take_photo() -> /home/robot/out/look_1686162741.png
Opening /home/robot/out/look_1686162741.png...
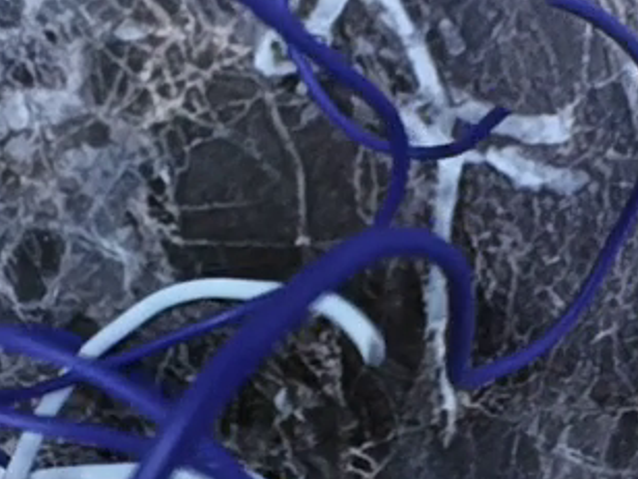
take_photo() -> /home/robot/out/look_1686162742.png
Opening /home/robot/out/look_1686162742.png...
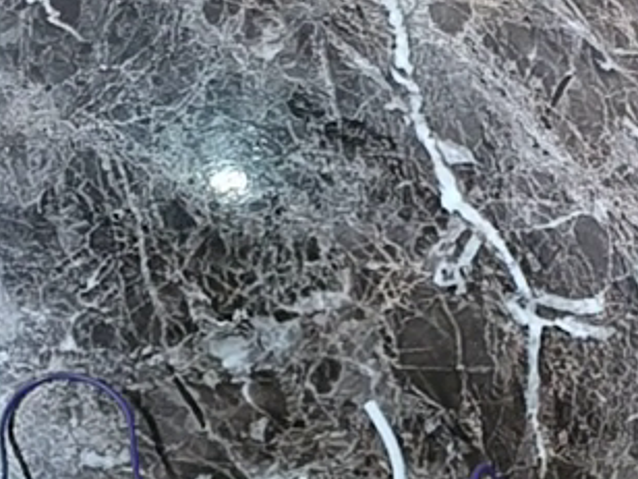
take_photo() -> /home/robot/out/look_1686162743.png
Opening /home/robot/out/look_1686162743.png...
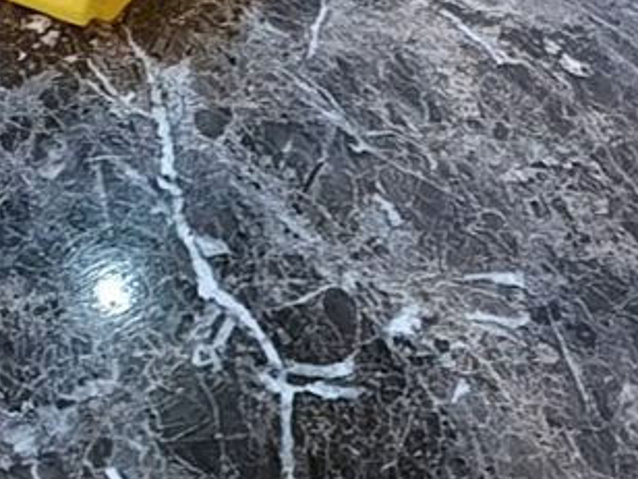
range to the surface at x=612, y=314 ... 25 cm
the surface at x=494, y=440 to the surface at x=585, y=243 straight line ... 9 cm
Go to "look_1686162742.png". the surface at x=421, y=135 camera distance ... 23 cm
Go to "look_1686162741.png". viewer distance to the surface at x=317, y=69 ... 11 cm
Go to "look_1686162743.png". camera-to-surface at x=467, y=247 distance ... 27 cm
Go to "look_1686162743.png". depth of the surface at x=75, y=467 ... 21 cm
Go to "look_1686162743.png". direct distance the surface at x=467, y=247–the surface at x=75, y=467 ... 16 cm
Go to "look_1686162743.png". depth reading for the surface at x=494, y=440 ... 23 cm
